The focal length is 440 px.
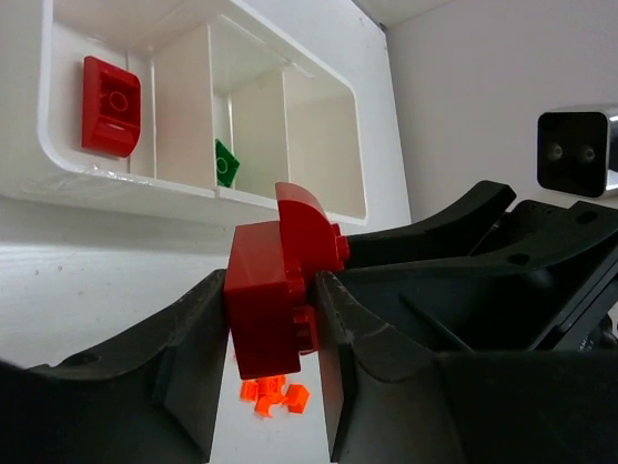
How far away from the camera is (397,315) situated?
168mm

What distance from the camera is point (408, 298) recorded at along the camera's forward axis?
0.546 feet

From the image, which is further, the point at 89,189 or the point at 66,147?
the point at 66,147

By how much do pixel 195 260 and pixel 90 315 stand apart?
9.8 centimetres

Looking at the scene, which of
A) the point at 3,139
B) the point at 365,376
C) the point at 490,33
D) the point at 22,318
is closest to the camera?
the point at 365,376

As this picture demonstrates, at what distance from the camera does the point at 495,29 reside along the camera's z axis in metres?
0.757

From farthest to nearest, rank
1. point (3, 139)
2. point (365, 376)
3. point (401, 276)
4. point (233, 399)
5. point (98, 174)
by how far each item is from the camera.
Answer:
point (233, 399)
point (3, 139)
point (98, 174)
point (401, 276)
point (365, 376)

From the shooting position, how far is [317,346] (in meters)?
0.140

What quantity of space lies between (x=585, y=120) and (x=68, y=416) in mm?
233

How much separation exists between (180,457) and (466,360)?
0.233 ft

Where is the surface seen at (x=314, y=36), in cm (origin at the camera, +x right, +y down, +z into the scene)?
(0.7, -26.3, 57.9)

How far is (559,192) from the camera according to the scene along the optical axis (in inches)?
8.89

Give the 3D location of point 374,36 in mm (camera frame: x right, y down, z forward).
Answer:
(116, -348, 771)

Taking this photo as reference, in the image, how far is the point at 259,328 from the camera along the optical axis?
132 millimetres

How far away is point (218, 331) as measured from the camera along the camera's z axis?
4.95 inches

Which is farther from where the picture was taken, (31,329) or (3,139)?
(31,329)

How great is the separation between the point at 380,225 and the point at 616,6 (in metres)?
0.489

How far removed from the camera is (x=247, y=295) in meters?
0.128

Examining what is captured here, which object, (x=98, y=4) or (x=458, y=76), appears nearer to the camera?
(x=98, y=4)

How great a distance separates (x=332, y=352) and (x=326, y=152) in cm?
34.7

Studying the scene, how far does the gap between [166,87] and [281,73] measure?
9.9cm

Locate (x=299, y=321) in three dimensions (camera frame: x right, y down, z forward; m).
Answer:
(-0.003, 0.027, 0.134)

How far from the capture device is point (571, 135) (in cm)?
21.3
